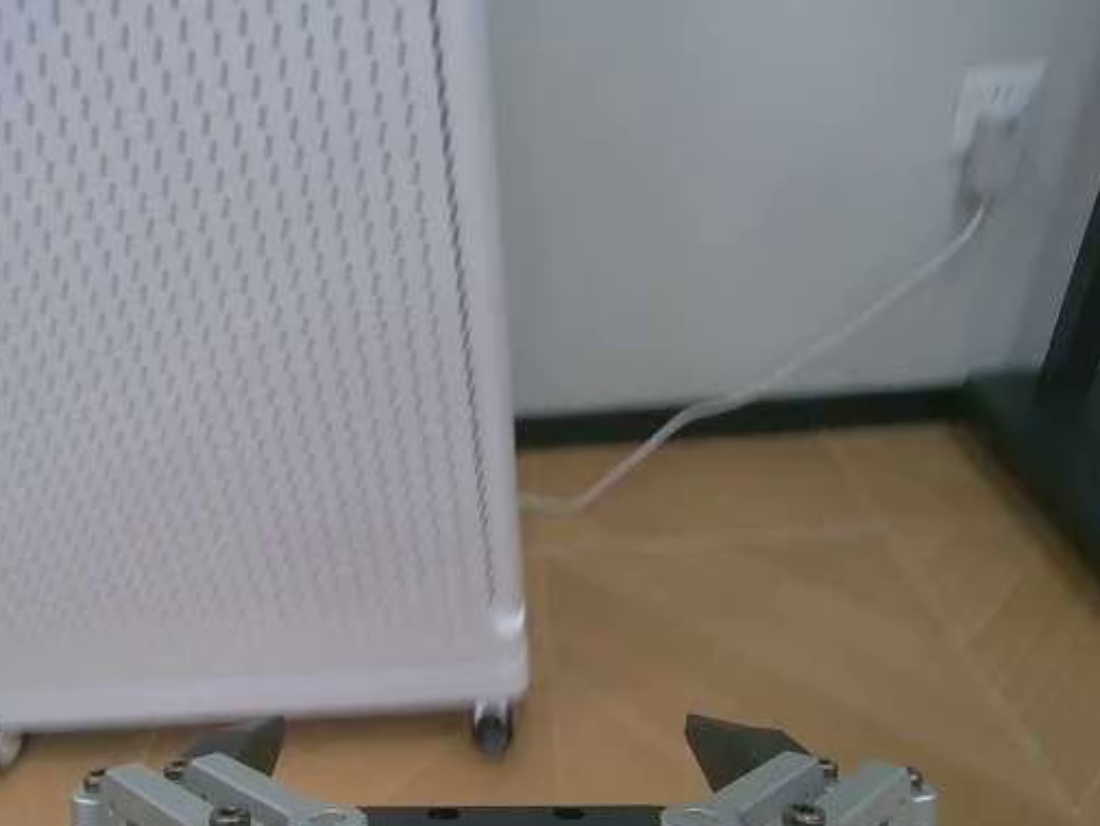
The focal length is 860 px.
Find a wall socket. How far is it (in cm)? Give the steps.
Location: (998, 92)
Edges: (975, 67), (1007, 119)
Span in the image = sqrt((1007 - 975)**2 + (119 - 67)**2) = 61 px
Actual span ~ 6.7 cm
Depth = focal length * actual span / span in the image = 860 * 6.7 / 61 = 94.5 cm
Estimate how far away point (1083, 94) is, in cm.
93.9
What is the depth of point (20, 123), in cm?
49.8
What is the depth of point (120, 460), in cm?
62.8
